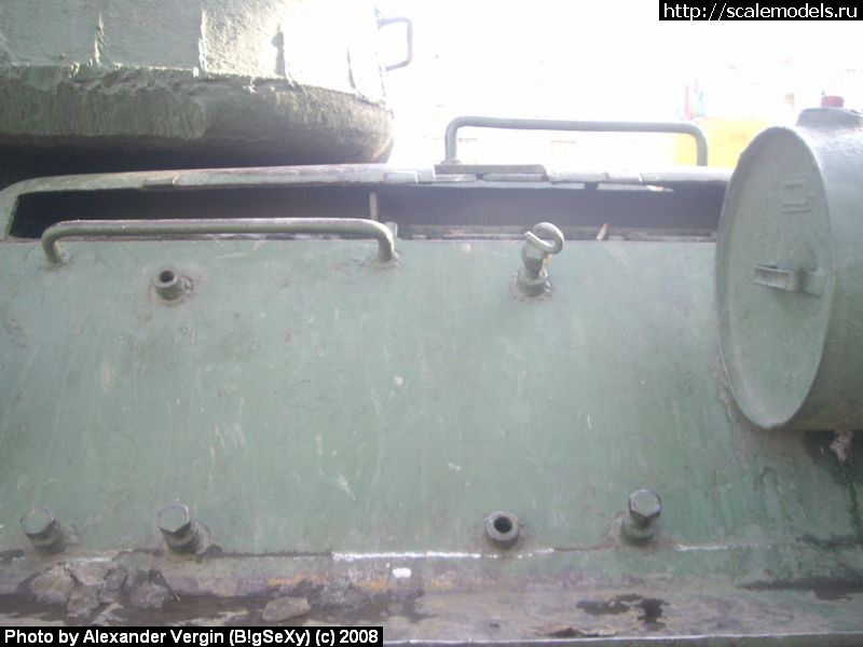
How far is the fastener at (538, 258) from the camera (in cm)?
148.9
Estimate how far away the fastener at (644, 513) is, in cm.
118.9
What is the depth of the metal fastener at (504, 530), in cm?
120.4
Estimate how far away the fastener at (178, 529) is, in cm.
118.9
